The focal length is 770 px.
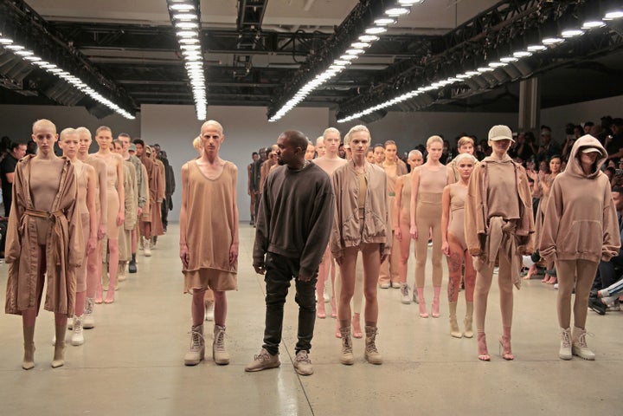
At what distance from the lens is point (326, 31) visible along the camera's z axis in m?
13.7

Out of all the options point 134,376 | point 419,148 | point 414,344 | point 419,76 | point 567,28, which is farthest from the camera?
point 419,148

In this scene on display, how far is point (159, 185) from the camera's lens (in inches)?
463

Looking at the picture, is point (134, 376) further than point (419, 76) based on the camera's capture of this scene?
No

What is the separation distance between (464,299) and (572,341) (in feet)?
8.03

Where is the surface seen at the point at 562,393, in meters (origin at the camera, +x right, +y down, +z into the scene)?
(1.65, 1.21, 5.08)

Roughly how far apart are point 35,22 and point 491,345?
7830 millimetres

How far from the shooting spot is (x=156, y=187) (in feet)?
38.0

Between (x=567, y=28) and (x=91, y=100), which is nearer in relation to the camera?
(x=567, y=28)

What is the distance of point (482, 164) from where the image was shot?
5.84 meters

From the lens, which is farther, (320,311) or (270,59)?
(270,59)

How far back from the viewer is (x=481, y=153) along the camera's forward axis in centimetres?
1686

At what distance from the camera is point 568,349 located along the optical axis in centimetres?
597

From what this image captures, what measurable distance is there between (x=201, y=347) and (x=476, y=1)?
27.0 ft

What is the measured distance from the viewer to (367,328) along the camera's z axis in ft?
18.8

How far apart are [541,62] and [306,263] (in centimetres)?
905

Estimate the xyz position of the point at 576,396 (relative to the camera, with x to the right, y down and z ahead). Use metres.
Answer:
(1.72, 1.22, 5.02)

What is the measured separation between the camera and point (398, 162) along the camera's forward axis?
9.80 metres

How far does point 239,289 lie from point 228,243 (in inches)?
147

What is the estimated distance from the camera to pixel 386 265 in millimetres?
9367

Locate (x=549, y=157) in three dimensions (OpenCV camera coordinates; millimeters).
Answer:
(4322, -921, 14070)

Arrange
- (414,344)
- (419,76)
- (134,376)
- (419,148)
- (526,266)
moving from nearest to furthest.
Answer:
(134,376)
(414,344)
(526,266)
(419,76)
(419,148)

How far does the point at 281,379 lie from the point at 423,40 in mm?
9653
